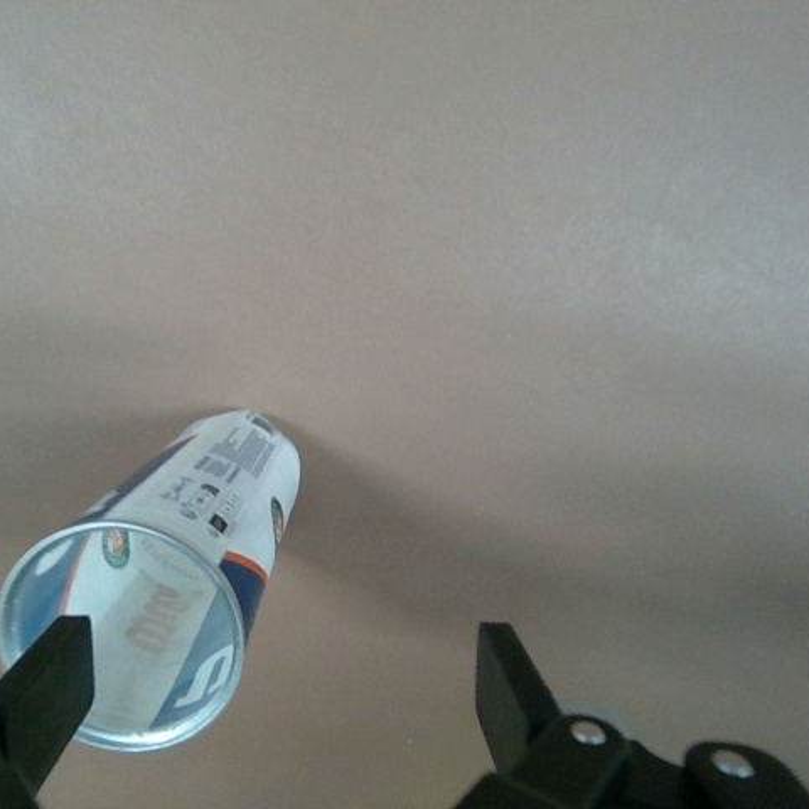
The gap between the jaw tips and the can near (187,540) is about 52 millimeters.
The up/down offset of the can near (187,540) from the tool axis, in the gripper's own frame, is 20 millimeters up.
